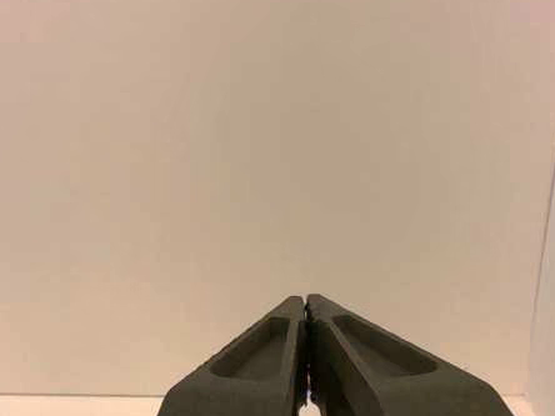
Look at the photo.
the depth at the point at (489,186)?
about 46.1 centimetres

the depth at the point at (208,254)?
about 48.3 centimetres

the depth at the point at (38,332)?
about 51.5 centimetres

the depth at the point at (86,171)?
about 45.9 centimetres

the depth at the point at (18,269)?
about 49.1 centimetres

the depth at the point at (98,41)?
about 42.5 centimetres

